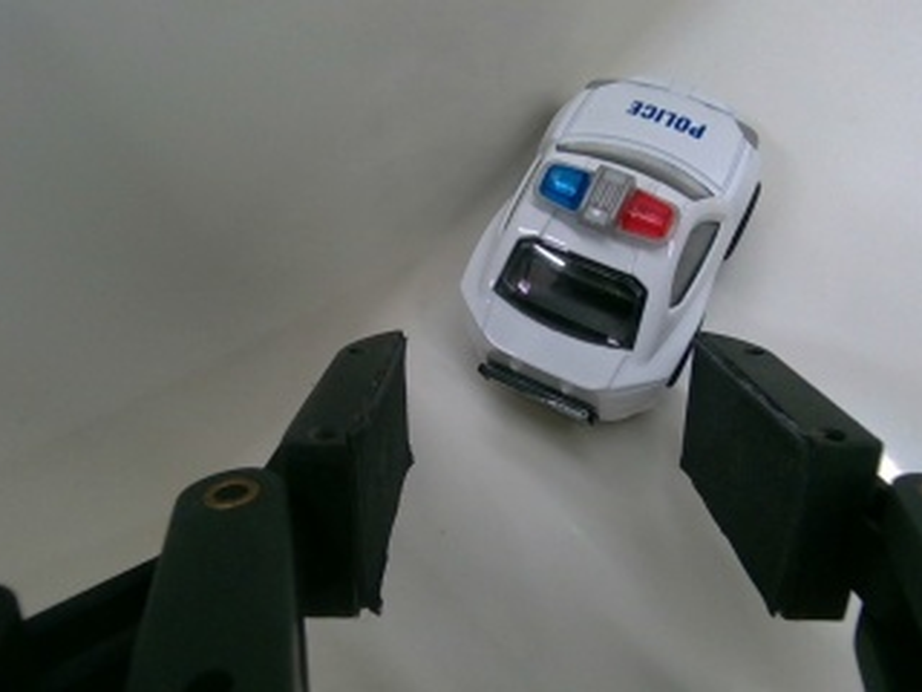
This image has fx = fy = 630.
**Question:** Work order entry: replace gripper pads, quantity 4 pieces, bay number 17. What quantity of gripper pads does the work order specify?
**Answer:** 4 pieces.

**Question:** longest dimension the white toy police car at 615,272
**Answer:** 0.062 m

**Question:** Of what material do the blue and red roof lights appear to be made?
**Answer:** Translucent coloured plastic.

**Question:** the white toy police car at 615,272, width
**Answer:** 0.036 m

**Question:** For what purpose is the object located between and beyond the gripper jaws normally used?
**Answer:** It is a toy vehicle normally used for children's play.

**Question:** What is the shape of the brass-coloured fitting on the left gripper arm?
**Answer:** The fitting is a round ring with a hole in its centre.

